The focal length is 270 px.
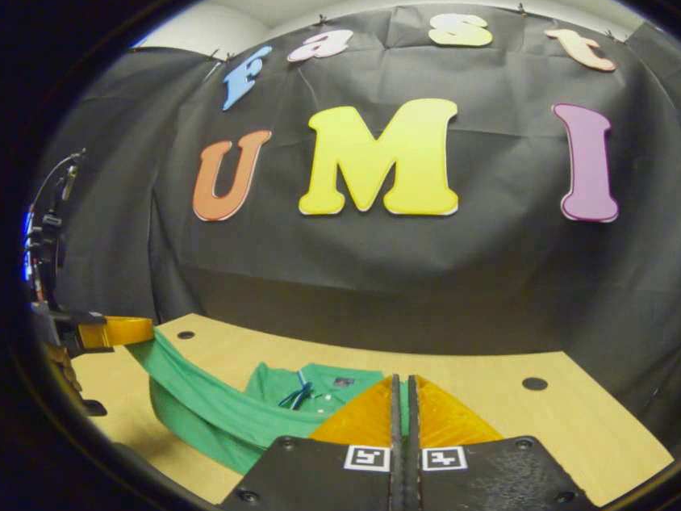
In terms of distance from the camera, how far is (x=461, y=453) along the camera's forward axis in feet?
0.165

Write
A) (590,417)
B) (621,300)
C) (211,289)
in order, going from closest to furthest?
(590,417)
(621,300)
(211,289)

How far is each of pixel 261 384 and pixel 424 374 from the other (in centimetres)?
32.6

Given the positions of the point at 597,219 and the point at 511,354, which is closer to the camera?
the point at 597,219

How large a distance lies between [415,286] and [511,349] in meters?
0.299

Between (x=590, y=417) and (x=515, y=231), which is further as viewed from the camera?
(x=515, y=231)

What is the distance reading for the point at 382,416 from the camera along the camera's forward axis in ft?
0.293

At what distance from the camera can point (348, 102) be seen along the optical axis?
0.555 metres

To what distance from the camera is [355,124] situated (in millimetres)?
544

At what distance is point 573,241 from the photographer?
35.7 centimetres

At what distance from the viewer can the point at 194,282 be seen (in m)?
0.754

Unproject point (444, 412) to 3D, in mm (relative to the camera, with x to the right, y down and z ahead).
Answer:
(40, 78, 85)

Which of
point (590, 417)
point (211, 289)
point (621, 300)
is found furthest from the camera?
point (211, 289)

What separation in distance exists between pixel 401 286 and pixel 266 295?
344mm

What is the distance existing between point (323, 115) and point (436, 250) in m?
0.483

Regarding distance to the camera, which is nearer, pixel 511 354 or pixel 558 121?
pixel 558 121

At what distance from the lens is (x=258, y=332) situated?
696mm

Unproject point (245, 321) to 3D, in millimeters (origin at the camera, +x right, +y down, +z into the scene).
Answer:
(-289, 210, 703)

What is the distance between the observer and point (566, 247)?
1.198ft

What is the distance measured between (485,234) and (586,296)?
29.9 cm

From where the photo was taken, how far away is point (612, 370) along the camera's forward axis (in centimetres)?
28.8

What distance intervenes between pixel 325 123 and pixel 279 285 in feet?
1.518

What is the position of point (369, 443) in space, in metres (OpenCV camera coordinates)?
(0.004, 0.076, 0.069)
